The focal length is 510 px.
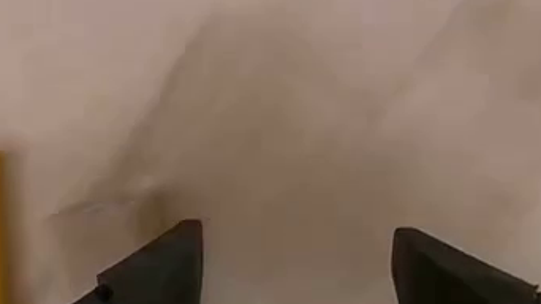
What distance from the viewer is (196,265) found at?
91 mm

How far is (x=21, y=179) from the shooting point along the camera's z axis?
124 mm

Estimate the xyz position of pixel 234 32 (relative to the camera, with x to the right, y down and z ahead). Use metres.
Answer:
(-0.008, -0.028, 0.122)

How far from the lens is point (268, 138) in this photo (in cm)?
12.6

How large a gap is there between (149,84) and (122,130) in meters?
0.013

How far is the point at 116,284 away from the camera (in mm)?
75

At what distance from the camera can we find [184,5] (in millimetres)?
120

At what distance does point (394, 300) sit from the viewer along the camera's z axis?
0.134 meters

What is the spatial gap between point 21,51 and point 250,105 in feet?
0.181

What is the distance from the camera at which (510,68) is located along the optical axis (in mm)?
126

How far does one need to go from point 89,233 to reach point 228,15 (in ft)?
0.208

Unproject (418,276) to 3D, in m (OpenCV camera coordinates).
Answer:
(0.027, 0.023, 0.093)

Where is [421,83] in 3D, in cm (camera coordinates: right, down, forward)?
(3.7, -1.7, 12.6)

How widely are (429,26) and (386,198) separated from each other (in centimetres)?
4.3

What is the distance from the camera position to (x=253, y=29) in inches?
4.79

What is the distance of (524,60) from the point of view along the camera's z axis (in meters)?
0.126
